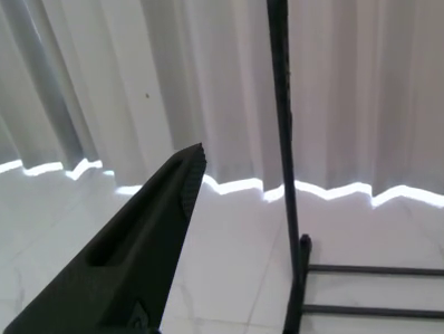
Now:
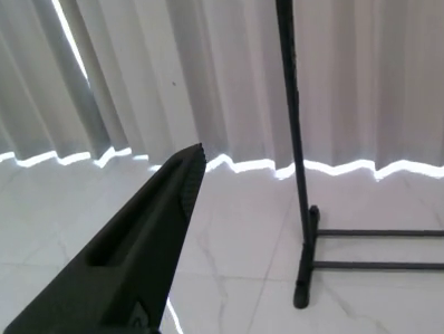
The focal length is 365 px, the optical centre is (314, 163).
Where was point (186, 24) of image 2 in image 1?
[170, 28]
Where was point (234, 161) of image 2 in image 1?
[218, 181]
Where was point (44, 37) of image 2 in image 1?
[10, 36]
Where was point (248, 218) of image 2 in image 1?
[231, 247]
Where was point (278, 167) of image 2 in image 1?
[266, 188]
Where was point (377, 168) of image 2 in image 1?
[374, 193]
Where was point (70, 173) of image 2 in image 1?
[39, 185]
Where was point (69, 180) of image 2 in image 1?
[37, 193]
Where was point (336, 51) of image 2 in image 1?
[335, 65]
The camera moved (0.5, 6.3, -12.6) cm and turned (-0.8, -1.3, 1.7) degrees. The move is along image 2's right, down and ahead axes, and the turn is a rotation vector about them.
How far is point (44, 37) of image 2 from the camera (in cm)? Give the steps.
Match in image 1: (10, 36)
Lens distortion: small
With the camera's turn undone = (10, 36) rotated by (0.8, 1.3, -1.7) degrees = (19, 42)
Disparity in x = 19 - 44 = -25 px
Pixels from centre = 19 - 314 = -295 px
Depth = (focal length * move right - pixels from centre * move ahead) / disparity = (365 * 0.5 - (-295) * (-12.6)) / (-25) = (182.5 - 3717) / (-25) = -3534.5 / (-25) = 141.4 cm
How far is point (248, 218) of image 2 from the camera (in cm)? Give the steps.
Match in image 1: (231, 247)
Lens distortion: small
With the camera's turn undone = (231, 247) rotated by (0.8, 1.3, -1.7) degrees = (242, 244)
Disparity in y = 244 - 218 = 26 px
Pixels from centre = 244 - 163 = 81 px
Depth = (focal length * move down - pixels from centre * move ahead) / disparity = (365 * 6.3 - 81 * (-12.6)) / 26 = (2299.5 - (-1020.6)) / 26 = 3320.1 / 26 = 127.7 cm
